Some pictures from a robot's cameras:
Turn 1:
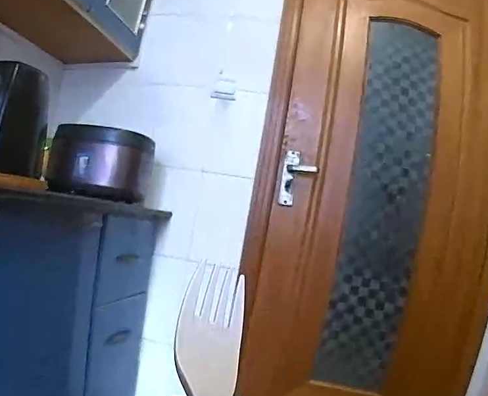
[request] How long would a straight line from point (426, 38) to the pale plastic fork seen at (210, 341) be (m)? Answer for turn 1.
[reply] 1.51 m
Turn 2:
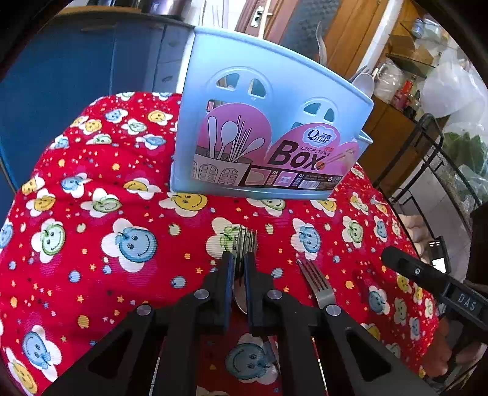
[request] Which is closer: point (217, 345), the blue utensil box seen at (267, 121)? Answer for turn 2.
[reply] Point (217, 345)
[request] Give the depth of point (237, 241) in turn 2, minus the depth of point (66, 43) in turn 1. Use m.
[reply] -1.11 m
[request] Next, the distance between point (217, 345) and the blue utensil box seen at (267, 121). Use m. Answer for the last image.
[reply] 0.15 m
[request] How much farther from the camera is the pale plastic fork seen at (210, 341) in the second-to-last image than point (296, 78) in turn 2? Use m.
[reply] 0.04 m
